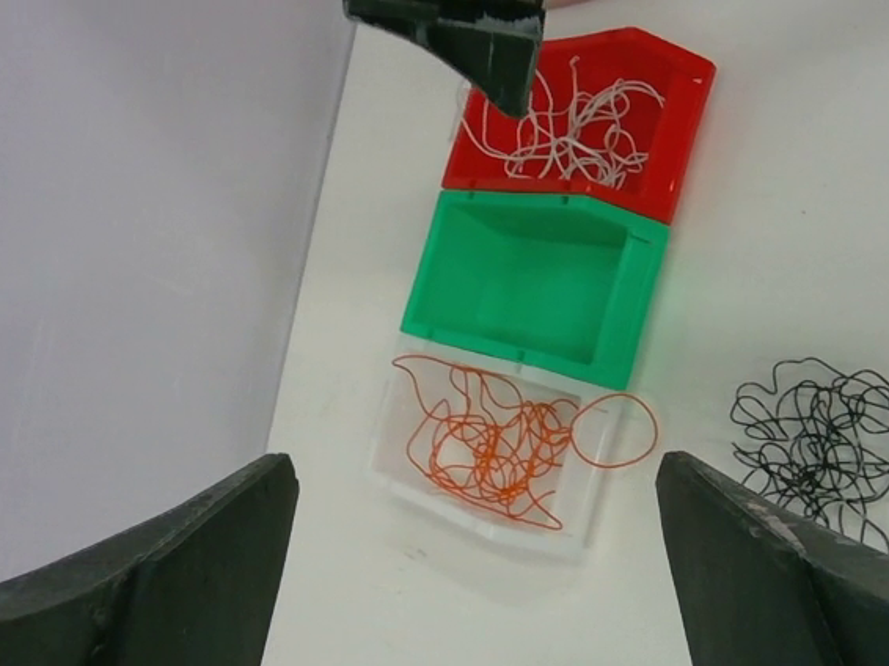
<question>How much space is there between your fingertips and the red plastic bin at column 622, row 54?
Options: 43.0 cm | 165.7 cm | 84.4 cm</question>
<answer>43.0 cm</answer>
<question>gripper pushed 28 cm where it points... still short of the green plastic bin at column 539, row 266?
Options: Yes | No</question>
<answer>Yes</answer>
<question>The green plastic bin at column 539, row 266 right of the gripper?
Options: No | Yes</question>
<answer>Yes</answer>
